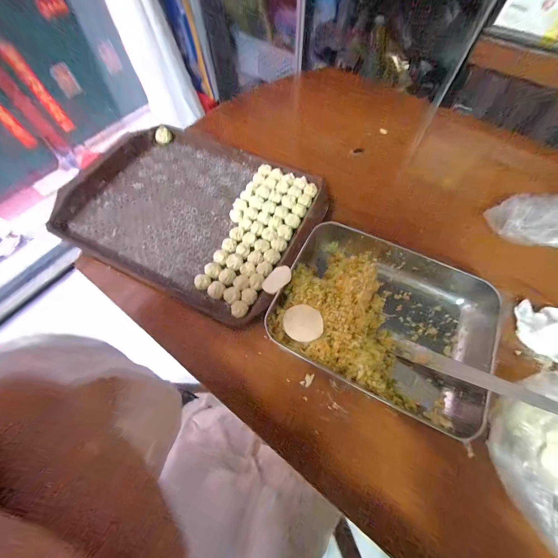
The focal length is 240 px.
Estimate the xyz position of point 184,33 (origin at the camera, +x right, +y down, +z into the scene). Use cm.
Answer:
(-36.7, -95.5, 94.7)

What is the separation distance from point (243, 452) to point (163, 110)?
56.12 inches

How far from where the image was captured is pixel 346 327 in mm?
288

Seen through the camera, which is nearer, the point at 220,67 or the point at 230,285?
the point at 230,285

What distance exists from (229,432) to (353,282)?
39.6 cm

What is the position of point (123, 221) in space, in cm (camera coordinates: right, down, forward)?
(-26.4, -9.8, 41.3)

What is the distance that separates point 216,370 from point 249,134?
0.556 m

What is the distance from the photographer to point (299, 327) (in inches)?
11.70

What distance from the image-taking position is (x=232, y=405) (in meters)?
0.308

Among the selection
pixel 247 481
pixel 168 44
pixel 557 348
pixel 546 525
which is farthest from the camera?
pixel 168 44

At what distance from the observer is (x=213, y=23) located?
0.961m

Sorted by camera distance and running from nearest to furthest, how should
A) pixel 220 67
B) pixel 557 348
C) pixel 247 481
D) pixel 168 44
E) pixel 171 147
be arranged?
pixel 557 348
pixel 247 481
pixel 171 147
pixel 168 44
pixel 220 67

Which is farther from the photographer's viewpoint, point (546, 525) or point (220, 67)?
point (220, 67)

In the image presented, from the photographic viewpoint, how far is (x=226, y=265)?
1.181 ft

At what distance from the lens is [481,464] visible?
26.0 centimetres

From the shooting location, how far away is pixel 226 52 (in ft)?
3.448

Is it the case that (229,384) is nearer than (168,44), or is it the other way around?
(229,384)

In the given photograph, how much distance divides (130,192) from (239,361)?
0.357m

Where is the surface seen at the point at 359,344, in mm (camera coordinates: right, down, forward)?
(93, 75, 281)

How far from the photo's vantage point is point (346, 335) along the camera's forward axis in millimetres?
284

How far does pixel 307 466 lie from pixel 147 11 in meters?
1.432

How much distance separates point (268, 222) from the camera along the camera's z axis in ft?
1.296

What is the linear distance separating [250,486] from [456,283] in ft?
1.416
